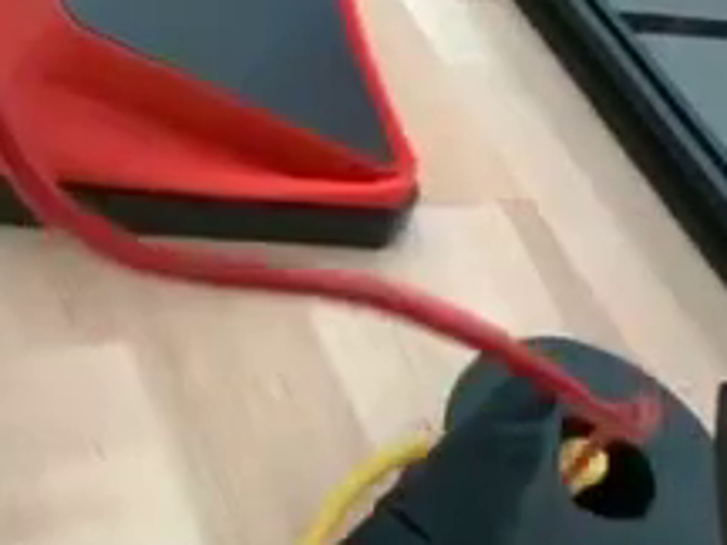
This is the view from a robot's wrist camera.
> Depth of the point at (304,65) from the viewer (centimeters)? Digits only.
29
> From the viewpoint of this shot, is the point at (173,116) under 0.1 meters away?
Nope
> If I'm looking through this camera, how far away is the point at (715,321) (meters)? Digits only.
0.32
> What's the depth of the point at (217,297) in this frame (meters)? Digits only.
0.26
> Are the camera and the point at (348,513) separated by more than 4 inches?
Yep
